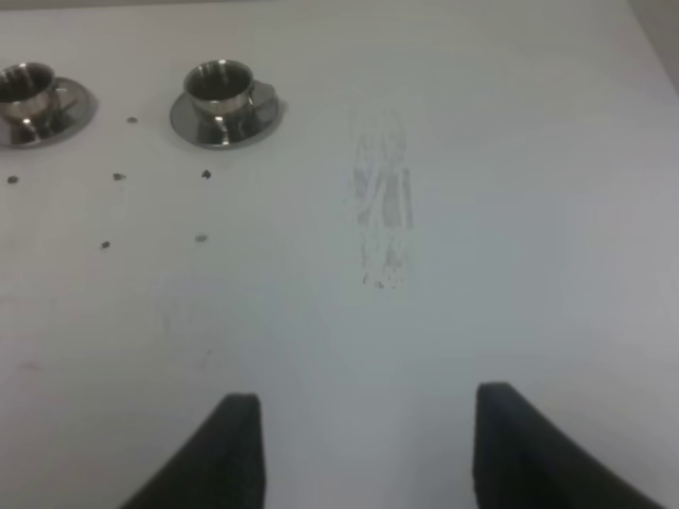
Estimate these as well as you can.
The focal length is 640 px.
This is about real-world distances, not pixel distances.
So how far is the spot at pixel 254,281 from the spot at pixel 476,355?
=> Approximately 0.155 m.
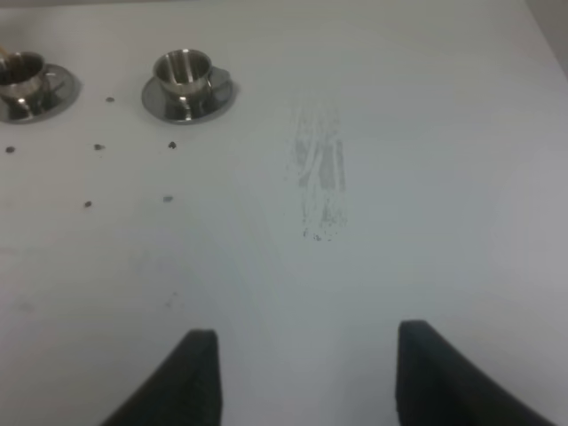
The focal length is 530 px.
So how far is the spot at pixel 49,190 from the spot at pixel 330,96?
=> Approximately 0.281 m.
